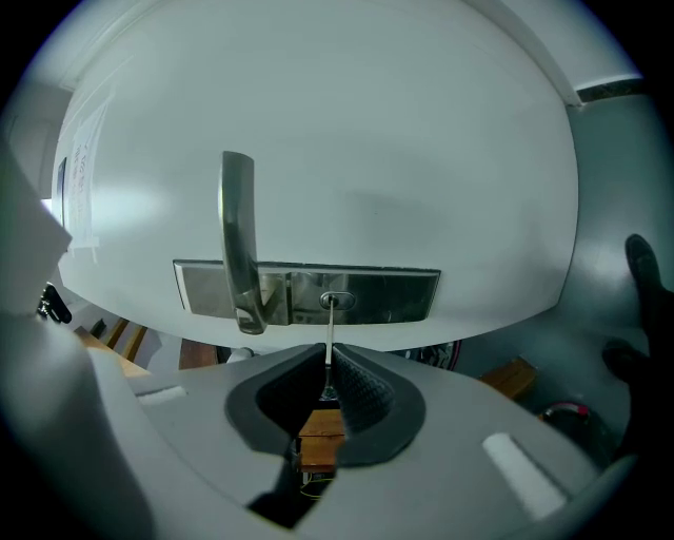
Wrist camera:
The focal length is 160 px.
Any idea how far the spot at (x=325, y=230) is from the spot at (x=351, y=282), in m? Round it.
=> ~0.06 meters
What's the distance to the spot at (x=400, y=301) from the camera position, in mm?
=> ~184 millimeters
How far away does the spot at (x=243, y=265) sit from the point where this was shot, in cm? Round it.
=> ~10 centimeters
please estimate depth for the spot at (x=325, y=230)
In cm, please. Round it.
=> ~16 centimeters
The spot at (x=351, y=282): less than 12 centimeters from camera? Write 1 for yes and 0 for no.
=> 0
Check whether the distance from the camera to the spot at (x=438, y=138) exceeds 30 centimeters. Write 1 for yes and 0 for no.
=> 0
